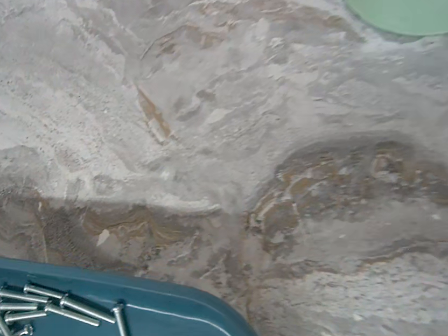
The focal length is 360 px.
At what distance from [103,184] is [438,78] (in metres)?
0.231

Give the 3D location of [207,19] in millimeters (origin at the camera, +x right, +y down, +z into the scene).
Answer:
(-17, -107, 293)

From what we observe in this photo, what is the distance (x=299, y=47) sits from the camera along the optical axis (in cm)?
27.6

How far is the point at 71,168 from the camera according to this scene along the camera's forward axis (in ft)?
0.900

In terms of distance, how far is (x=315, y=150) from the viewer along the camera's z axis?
0.254 metres

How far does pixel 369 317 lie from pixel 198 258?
0.105m

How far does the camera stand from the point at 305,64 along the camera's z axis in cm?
27.2

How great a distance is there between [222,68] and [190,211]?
10.3 cm

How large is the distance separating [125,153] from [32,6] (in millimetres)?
177

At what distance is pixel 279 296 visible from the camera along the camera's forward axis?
0.231 m

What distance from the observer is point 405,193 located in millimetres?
240

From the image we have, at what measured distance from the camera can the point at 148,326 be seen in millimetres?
231

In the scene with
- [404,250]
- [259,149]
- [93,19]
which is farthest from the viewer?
[93,19]

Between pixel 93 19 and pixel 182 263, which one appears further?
pixel 93 19

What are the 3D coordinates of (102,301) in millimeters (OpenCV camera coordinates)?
(-87, 88, 239)

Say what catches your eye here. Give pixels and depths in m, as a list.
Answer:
- screws (20, 307): 0.241 m
- marble table (106, 100): 0.286 m

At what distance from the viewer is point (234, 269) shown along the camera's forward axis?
9.38 inches

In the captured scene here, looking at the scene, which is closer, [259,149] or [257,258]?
[257,258]
